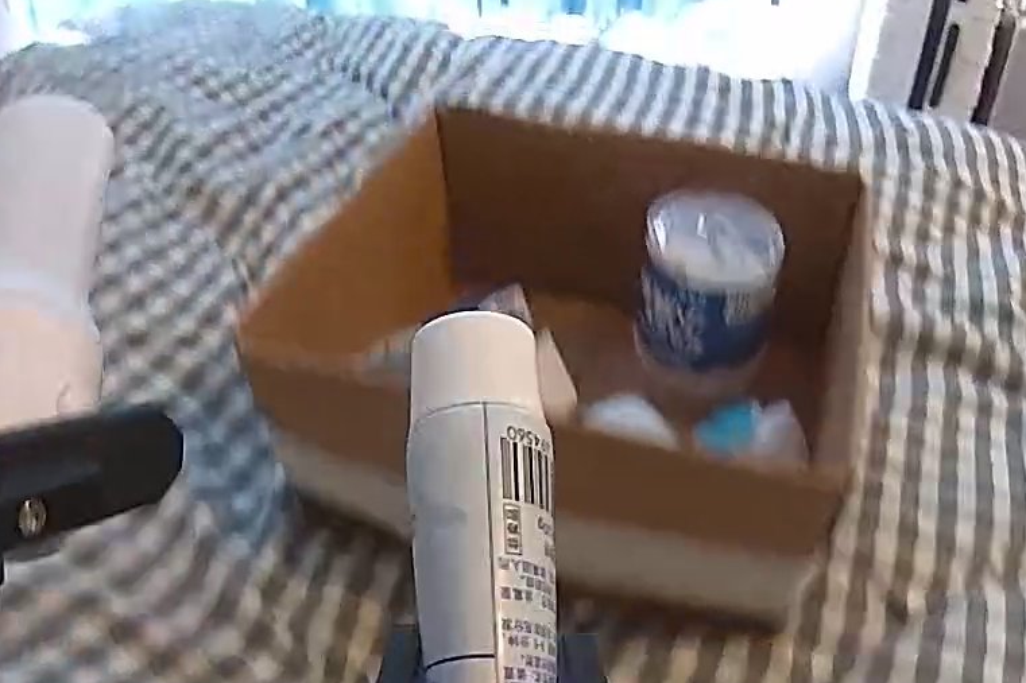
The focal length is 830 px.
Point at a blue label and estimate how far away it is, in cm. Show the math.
Pixel: (689, 328)
Edge pixels: (641, 307), (764, 340)
Apparent size = sqrt((764 - 641)^2 + (340 - 307)^2) = 127 px
True size: about 5.7 cm
Depth = focal length * true size / apparent size = 830 * 5.7 / 127 = 37.3 cm
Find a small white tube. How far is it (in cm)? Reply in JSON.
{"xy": [0, 345], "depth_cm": 12.2}
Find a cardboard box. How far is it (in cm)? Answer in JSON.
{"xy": [487, 200], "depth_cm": 42.4}
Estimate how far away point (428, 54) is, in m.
0.648
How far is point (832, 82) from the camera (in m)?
2.018
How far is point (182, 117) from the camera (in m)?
0.516
